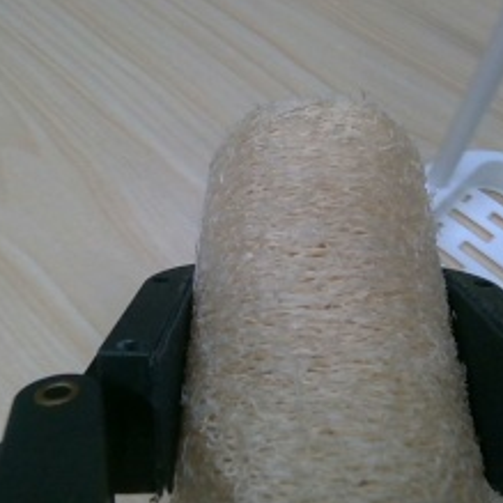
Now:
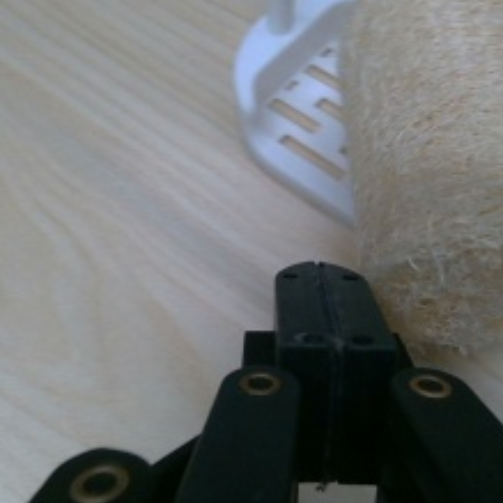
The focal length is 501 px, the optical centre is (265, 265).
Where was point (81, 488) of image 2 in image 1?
on the gripper
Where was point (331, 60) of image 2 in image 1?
[470, 206]
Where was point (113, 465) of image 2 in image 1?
on the gripper
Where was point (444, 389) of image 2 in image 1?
on the gripper
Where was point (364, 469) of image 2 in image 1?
on the gripper
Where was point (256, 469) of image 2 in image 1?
on the gripper
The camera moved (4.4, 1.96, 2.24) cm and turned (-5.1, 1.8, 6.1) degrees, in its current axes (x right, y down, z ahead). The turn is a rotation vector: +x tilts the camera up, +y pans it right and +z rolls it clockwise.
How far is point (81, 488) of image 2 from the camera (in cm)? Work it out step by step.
Same point in image 1: it moves with the camera, so can't triangulate
Depth ~ 5.4 cm
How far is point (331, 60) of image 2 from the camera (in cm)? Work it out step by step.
Same point in image 1: (470, 206)
Lens distortion: small
With the camera's turn undone = (470, 206) rotated by (5.1, -1.8, -6.1) degrees = (445, 140)
Shift in x = 445 - 331 = 114 px
Pixels from centre = 445 - 265 = 180 px
Depth = (focal length * move right - pixels from centre * move ahead) / shift = (501 * 4.4 - 180 * 2.24) / 114 = (2204.4 - 403.2) / 114 = 1801.2 / 114 = 15.8 cm
